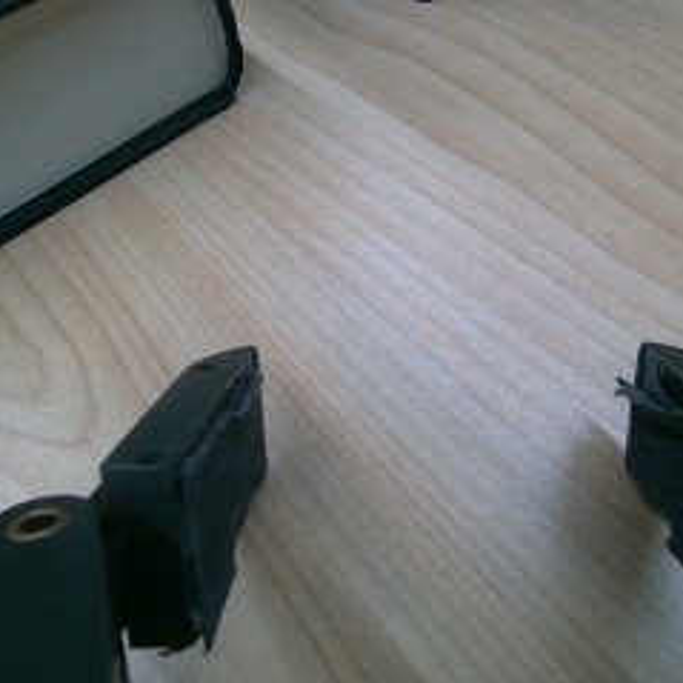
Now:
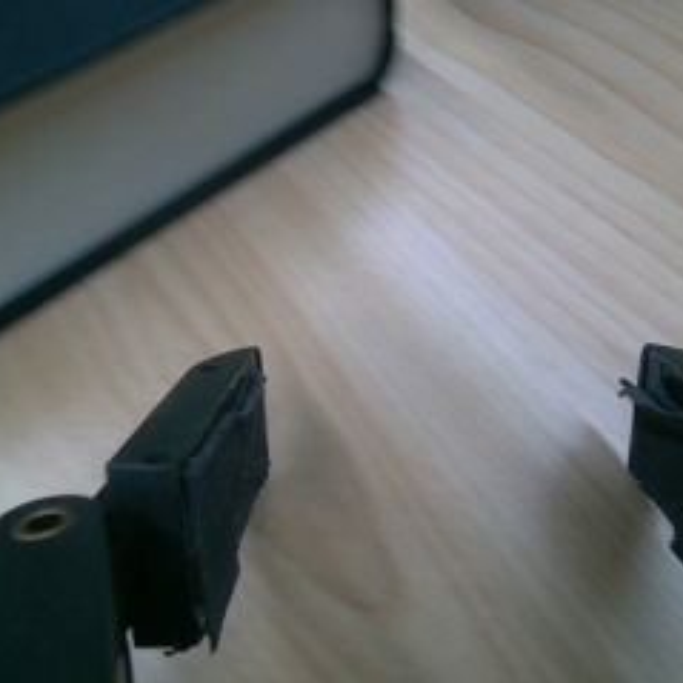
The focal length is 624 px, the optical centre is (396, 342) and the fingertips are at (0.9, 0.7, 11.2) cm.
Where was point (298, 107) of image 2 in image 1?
[146, 117]
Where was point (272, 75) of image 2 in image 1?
[110, 85]
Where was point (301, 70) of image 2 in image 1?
[142, 78]
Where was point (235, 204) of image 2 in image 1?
[80, 216]
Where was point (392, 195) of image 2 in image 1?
[241, 200]
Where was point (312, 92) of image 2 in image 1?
[160, 102]
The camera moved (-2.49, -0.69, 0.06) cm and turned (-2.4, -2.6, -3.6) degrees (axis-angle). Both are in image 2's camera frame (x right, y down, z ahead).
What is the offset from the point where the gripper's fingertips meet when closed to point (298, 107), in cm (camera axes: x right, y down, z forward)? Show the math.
Match in image 1: (146, 117)
Lens distortion: small
Corrected for the turn = (146, 117) rotated by (2.4, 2.6, 3.6) degrees = (190, 77)
Shift in x = 190 - 298 = -108 px
Pixels from centre = 190 - 396 = -206 px
Depth = (focal length * move right - pixels from centre * move ahead) / shift = (624 * (-2.49) - (-206) * 0.06) / (-108) = (-1553.76 - (-12.36)) / (-108) = -1541.4 / (-108) = 14.3 cm
Right of the camera = (x - centre x) * depth / focal length = (298 - 396) * 14.3 / 624 = -2.2 cm
Down from the camera = (y - centre y) * depth / focal length = (107 - 342) * 14.3 / 624 = -5.4 cm
From the fingertips = (right, down, depth) - fingertips = (-2.2, -5.4, 14.3) - (0.9, 0.7, 11.2) = (-3.1, -6.1, 3.1) cm
Between the fingers? no
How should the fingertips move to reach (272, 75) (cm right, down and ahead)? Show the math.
Match in image 1: (110, 85)
Lens distortion: small
Corrected for the turn = (110, 85) rotated by (2.4, 2.6, 3.6) degrees = (156, 42)
Shift in x = 156 - 272 = -116 px
Pixels from centre = 156 - 396 = -240 px
Depth = (focal length * move right - pixels from centre * move ahead) / shift = (624 * (-2.49) - (-240) * 0.06) / (-116) = (-1553.76 - (-14.4)) / (-116) = -1539.36 / (-116) = 13.3 cm
Right of the camera = (x - centre x) * depth / focal length = (272 - 396) * 13.3 / 624 = -2.6 cm
Down from the camera = (y - centre y) * depth / focal length = (75 - 342) * 13.3 / 624 = -5.7 cm
From the fingertips = (right, down, depth) - fingertips = (-2.6, -5.7, 13.3) - (0.9, 0.7, 11.2) = (-3.5, -6.4, 2.1) cm
Between the fingers? no
